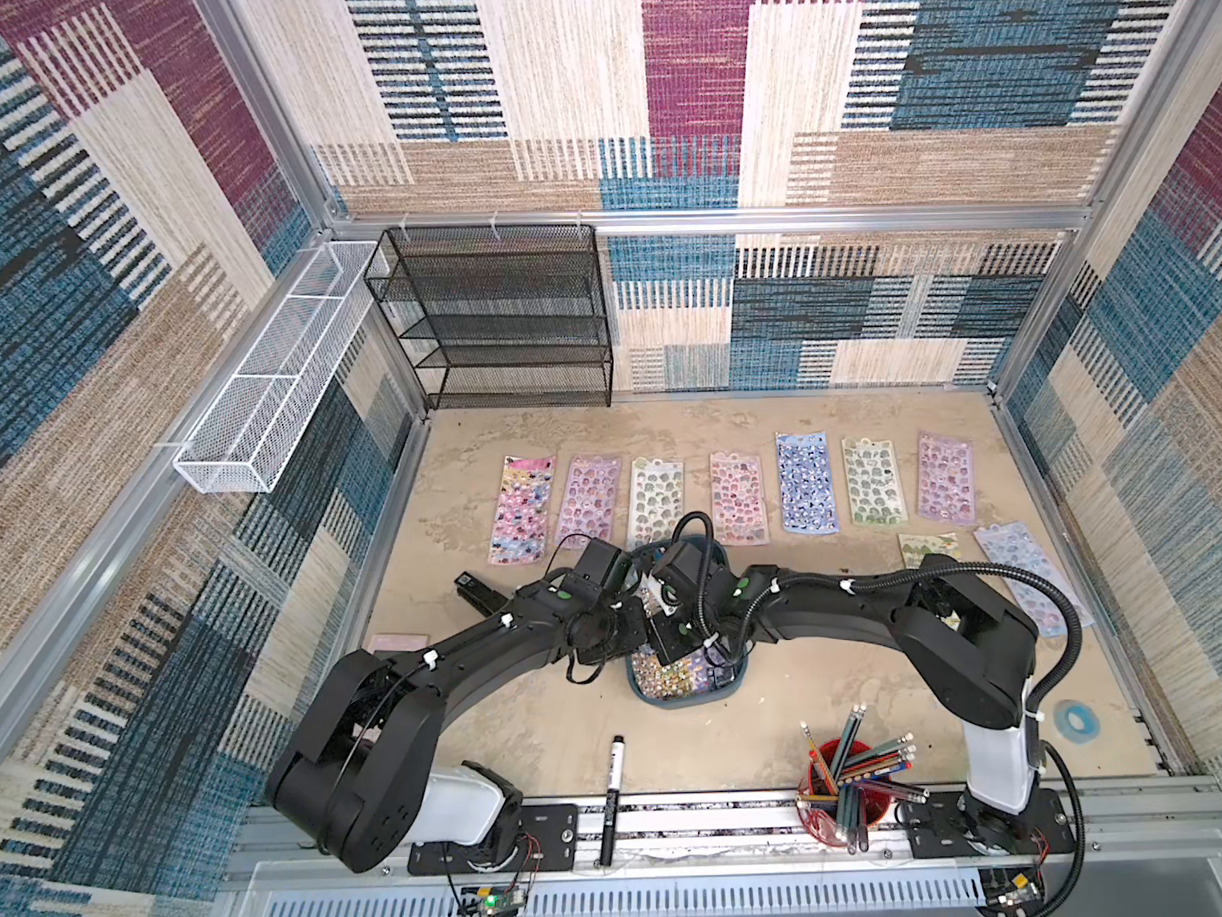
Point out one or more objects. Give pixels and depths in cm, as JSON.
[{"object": "white wire mesh basket", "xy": [253, 427], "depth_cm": 72.8}, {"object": "red pencil cup", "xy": [845, 789], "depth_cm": 72.5}, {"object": "aluminium base rail", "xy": [760, 843], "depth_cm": 74.7}, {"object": "pink calculator", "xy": [377, 640], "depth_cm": 90.0}, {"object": "black wire shelf rack", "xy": [480, 316], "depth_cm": 112.1}]
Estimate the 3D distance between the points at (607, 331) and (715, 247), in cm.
24.5
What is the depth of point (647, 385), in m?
1.25
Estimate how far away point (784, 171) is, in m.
0.92
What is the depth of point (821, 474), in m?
1.10
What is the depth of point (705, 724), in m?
0.84
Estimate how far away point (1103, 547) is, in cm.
98.3
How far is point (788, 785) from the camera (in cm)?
79.0
